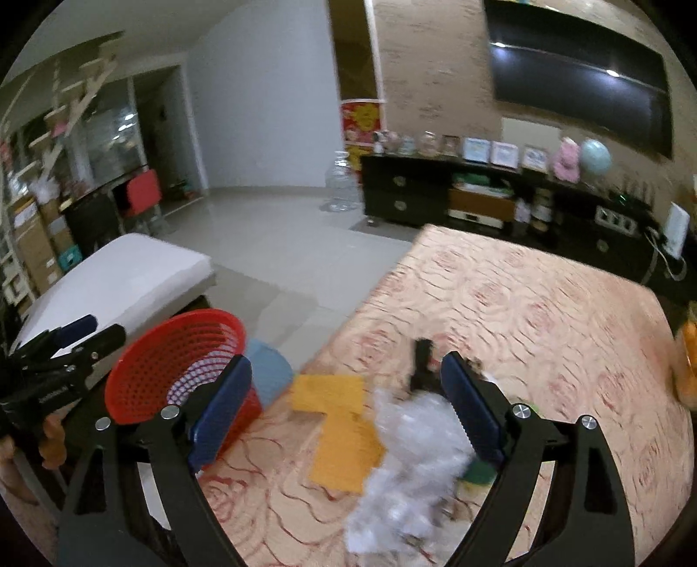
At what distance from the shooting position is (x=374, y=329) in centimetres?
36.6

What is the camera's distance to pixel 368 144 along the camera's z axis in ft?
5.67

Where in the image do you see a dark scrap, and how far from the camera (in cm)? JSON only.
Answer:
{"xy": [421, 367], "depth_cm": 27.1}

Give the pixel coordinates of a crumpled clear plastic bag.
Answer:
(414, 458)

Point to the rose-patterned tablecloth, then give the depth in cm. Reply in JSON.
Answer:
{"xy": [545, 314], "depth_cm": 34.1}

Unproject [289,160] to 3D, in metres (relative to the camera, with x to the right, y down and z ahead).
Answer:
(-0.532, -1.177, 2.271)

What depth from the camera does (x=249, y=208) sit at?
7.510 feet

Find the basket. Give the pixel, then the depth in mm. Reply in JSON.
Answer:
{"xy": [183, 362], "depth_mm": 356}

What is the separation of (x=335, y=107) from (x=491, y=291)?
6.275 feet

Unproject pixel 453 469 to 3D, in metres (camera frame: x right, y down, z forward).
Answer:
(0.078, 0.133, 0.152)

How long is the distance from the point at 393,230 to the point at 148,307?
1332 mm

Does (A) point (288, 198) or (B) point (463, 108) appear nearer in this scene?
(B) point (463, 108)

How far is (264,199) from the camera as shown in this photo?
244.1 cm

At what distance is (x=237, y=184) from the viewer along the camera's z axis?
2.87 meters

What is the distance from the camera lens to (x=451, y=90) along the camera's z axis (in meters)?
1.22

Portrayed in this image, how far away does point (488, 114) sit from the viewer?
118.6 centimetres

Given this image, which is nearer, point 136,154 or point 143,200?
point 143,200

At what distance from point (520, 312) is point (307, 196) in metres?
2.22

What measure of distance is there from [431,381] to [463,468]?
92 millimetres

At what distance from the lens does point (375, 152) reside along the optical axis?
4.661 ft

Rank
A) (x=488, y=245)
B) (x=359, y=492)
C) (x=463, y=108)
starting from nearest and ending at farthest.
(x=359, y=492) → (x=488, y=245) → (x=463, y=108)
